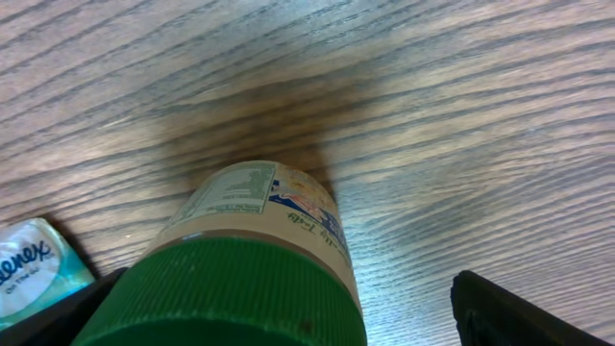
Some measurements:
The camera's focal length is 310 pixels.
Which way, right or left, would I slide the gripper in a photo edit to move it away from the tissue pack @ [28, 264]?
Right

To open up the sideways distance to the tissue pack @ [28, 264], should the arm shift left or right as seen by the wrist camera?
Right

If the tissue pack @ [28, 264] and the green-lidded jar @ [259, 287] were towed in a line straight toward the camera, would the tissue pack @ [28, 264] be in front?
No

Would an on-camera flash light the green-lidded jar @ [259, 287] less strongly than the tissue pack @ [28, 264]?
No

